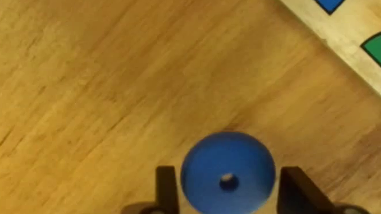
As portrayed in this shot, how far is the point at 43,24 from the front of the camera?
0.581 feet

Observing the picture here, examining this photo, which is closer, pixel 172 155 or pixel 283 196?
pixel 283 196

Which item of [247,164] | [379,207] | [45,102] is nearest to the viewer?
[247,164]

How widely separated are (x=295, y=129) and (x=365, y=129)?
31 millimetres

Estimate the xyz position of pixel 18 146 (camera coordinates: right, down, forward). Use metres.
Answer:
(-0.081, 0.018, 0.194)

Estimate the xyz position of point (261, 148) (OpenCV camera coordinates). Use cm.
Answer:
(2.8, 1.7, 16.9)

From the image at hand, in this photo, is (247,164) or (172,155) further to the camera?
(172,155)

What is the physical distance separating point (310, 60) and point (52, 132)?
0.389ft

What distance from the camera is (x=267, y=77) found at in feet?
0.612

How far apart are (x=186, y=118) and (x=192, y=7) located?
0.156ft

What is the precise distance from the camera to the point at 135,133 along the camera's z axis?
19.3cm

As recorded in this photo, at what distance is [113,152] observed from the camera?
19.6 cm

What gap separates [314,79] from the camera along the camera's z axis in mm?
187

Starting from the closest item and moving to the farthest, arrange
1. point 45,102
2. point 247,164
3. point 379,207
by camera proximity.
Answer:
1. point 247,164
2. point 45,102
3. point 379,207

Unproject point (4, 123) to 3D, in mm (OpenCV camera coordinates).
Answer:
(-86, 7, 190)

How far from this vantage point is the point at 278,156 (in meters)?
0.198

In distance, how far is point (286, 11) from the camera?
0.585 ft

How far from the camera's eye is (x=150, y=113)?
19.0 cm

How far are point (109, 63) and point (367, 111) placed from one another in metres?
0.115

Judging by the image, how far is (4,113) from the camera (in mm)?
189

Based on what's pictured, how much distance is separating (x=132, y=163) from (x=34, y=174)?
0.160 ft

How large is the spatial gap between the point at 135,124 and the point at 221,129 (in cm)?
3.9
